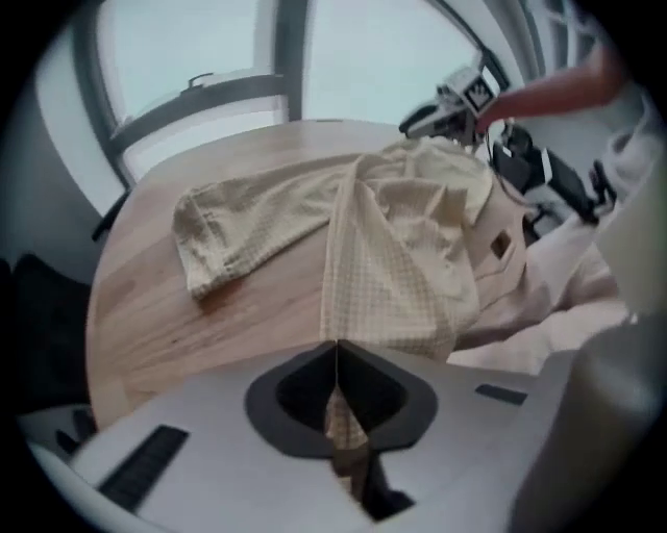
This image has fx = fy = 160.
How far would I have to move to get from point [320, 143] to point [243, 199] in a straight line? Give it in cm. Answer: 28.5
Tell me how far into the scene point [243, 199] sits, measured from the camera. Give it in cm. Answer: 19.7
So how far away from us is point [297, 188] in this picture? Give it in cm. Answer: 21.7
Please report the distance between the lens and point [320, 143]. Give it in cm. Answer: 34.7
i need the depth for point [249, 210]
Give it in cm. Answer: 18.8
